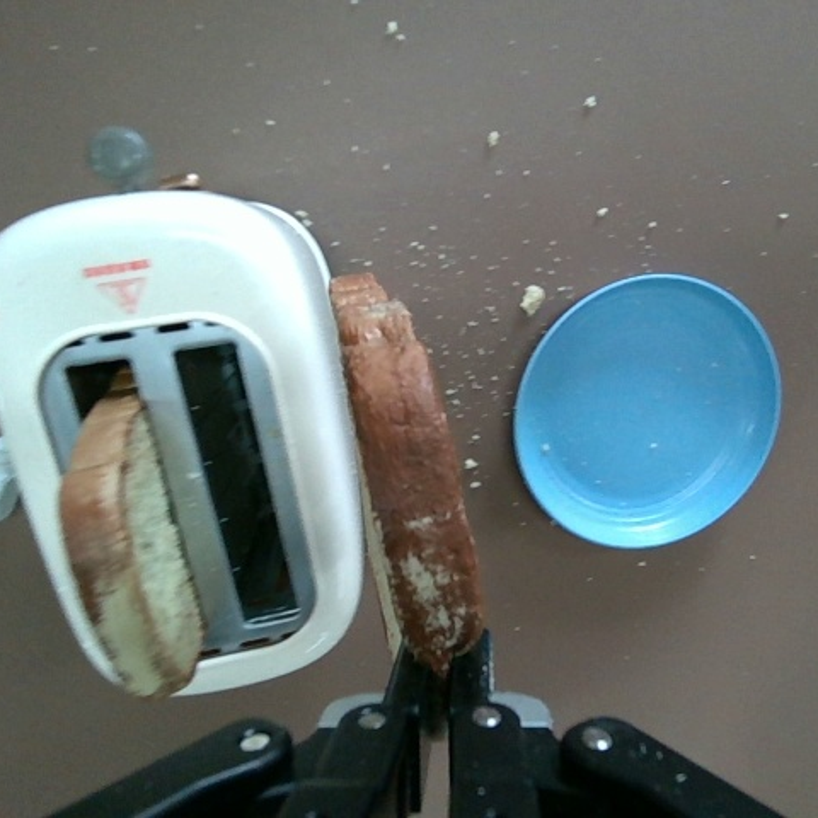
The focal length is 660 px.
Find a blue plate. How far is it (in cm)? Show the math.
Location: (648, 401)
Edge pixels: (547, 511), (747, 311)
Span in the image = sqrt((747 - 547)^2 + (511 - 311)^2) = 283 px
True span ≈ 19.6 cm
Distance from the camera = focal length * true span / span in the image = 660 * 19.6 / 283 = 45.7 cm
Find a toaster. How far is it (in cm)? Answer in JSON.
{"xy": [195, 290], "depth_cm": 25.6}
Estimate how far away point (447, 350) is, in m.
0.45
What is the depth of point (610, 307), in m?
0.45
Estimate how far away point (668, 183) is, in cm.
44.6
